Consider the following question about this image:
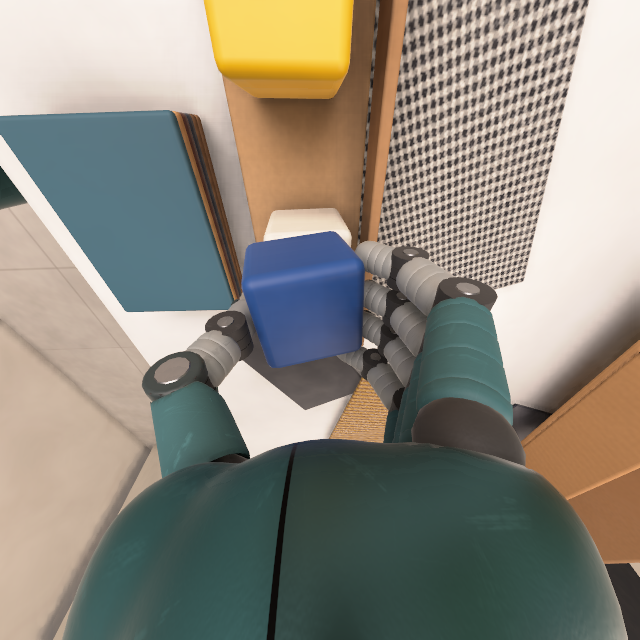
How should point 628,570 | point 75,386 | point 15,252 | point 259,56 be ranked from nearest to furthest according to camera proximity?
point 259,56
point 628,570
point 15,252
point 75,386

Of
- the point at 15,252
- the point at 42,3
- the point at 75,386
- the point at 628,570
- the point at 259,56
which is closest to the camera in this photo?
the point at 259,56

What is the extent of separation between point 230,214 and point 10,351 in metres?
1.89

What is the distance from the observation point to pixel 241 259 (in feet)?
0.86

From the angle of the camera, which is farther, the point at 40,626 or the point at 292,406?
the point at 40,626

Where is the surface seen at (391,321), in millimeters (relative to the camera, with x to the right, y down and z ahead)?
(36, 1, 115)

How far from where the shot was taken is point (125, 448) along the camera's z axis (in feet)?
6.32

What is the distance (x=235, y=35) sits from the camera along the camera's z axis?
0.09 metres

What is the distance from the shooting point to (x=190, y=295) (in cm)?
23.4

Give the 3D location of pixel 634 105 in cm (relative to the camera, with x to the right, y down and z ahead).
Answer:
(25.4, -17.3, 18.5)

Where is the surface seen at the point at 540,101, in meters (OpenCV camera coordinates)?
(0.171, -0.170, 0.178)

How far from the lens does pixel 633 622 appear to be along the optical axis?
66.0 centimetres

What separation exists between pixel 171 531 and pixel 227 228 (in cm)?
24.6

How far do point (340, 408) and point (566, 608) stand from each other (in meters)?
0.46

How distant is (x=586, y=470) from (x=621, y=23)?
51.5 cm

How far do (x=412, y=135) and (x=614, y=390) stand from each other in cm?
42.9

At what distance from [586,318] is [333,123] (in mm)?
425

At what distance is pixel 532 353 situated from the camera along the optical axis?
370 mm

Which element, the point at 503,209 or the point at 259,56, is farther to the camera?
the point at 503,209

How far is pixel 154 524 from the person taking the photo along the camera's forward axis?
3.6cm

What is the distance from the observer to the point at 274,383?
1.302 feet

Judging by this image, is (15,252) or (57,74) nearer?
(57,74)

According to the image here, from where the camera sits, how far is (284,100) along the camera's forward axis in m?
0.16
